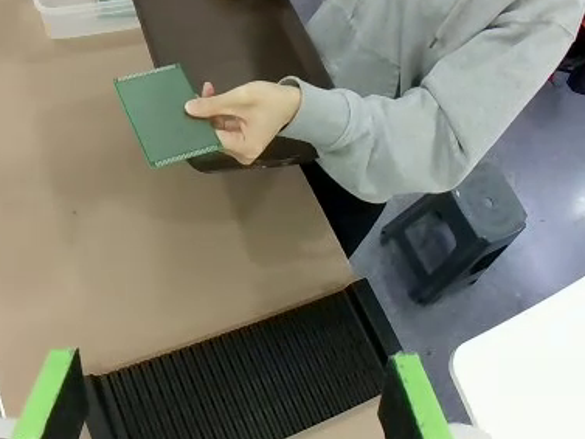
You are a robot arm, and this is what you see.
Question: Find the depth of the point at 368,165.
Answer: Around 72.1cm

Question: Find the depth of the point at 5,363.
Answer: Around 70.9cm

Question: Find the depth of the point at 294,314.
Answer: Around 85.0cm

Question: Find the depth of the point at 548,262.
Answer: Around 226.3cm

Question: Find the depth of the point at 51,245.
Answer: Around 81.4cm

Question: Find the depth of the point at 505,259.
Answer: Around 220.3cm

